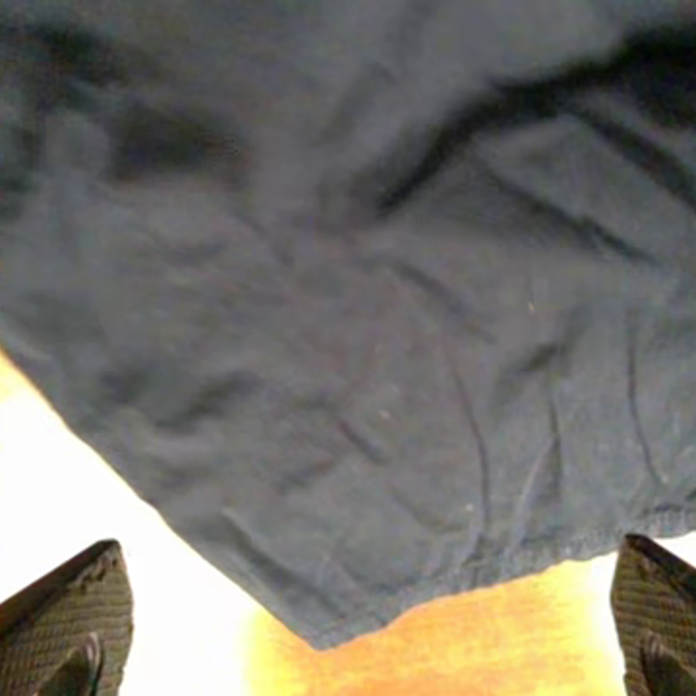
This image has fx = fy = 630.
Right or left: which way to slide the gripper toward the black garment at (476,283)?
Right

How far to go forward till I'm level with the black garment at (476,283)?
About 10.8 cm

